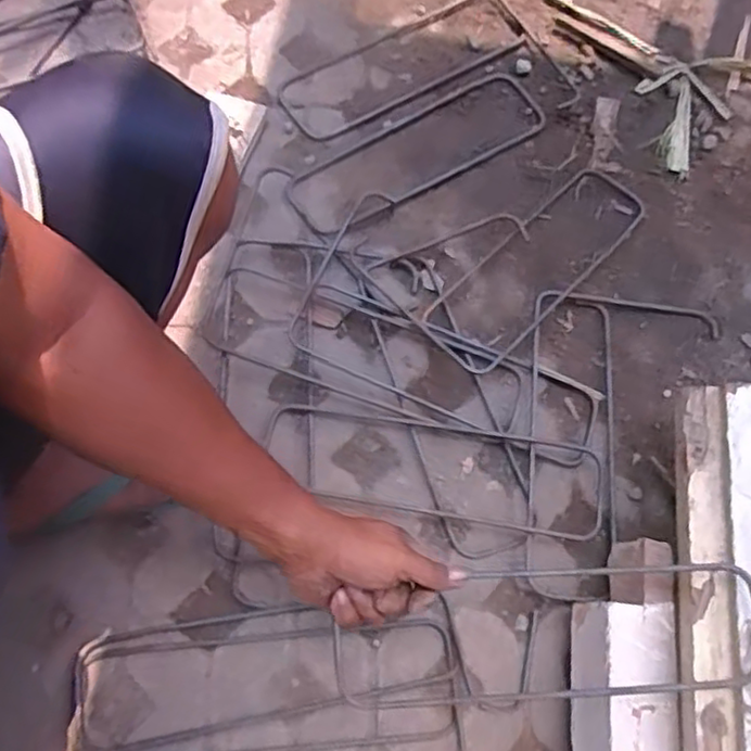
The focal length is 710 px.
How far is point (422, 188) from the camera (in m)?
0.868
